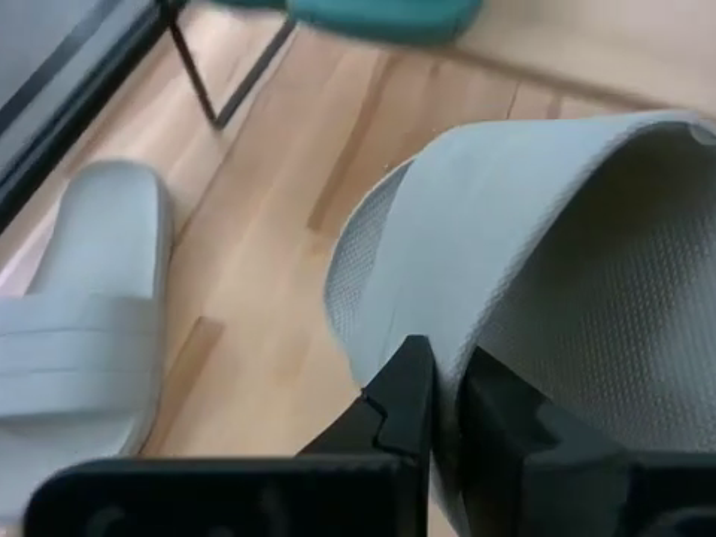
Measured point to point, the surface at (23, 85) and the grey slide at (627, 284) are 548 millimeters apart.
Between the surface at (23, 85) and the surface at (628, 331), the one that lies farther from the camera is the surface at (23, 85).
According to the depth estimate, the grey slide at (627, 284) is 139 millimeters from the camera.
